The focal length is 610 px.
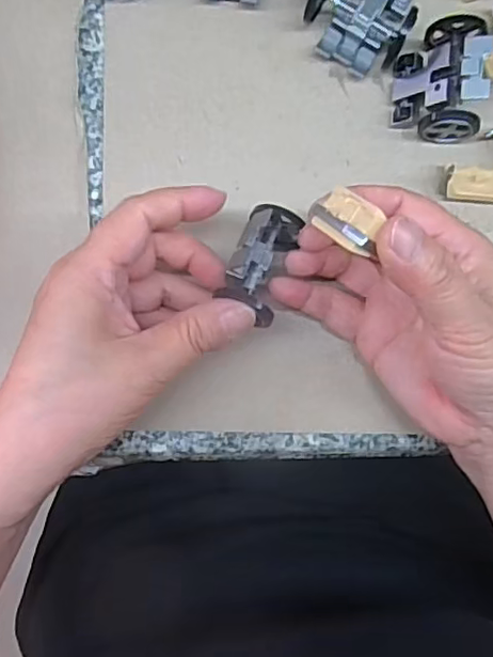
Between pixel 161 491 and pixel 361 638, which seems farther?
pixel 161 491

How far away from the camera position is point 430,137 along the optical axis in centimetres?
30.5

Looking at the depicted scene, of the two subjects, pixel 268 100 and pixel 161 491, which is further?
pixel 161 491

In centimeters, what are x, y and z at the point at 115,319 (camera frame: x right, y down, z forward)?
(-5.2, -0.2, 23.8)

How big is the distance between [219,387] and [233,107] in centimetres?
13.8

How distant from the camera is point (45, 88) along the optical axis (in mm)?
303

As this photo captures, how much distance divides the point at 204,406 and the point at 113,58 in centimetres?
17.6

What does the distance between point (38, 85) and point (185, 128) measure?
0.240ft

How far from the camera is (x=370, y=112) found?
0.313 metres

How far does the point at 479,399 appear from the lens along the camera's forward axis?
242 mm

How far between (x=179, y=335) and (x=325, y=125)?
140 millimetres

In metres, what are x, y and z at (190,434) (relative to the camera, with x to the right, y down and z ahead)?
(-0.028, 0.053, 0.295)

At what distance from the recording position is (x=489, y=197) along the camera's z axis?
30.3 cm

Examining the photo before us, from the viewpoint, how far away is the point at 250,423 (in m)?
0.297

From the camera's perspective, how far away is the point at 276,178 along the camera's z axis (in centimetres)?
30.8

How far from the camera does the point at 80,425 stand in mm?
224

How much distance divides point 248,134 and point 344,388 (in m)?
0.134

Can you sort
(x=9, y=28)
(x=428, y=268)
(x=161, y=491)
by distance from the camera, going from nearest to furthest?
(x=428, y=268)
(x=9, y=28)
(x=161, y=491)

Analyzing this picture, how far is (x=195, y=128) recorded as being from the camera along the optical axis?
30.7 centimetres

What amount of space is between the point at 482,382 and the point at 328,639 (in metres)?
0.119

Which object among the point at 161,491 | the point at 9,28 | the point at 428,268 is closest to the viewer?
the point at 428,268

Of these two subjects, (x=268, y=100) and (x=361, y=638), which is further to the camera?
(x=268, y=100)

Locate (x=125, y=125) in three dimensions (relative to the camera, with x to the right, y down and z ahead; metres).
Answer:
(-0.060, -0.097, 0.304)
